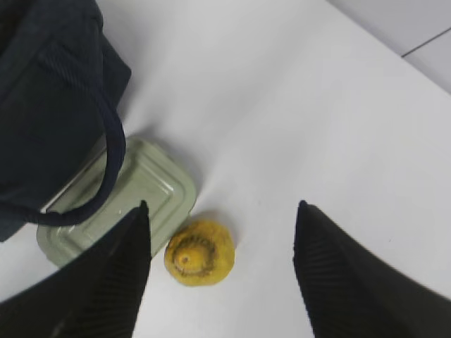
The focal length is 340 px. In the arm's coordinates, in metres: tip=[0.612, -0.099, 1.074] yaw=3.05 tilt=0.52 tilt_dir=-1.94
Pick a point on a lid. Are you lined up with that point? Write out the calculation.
Lid: pixel (151, 179)
Going straight down, the gripper lands at: (183, 197)
Error right in the image ≈ -0.032 m
Error up in the image ≈ 0.018 m
Image right, in the arm's axes = (cos(yaw), sin(yaw)) = (cos(3.05), sin(3.05)) = (-0.996, 0.091)
Image up, in the arm's axes = (-sin(yaw), cos(yaw)) = (-0.091, -0.996)
Move = error right * image right + error up * image up = -0.032 * (-0.996, 0.091) + 0.018 * (-0.091, -0.996) = (0.030, -0.021) m
Goal = tip + move = (0.612, -0.099) + (0.030, -0.021) = (0.642, -0.120) m
Distance to move = sqrt(0.030^2 + (-0.021)^2) = 0.037 m
Lined up (within 0.02 m)? 0.037 >= 0.02, so no
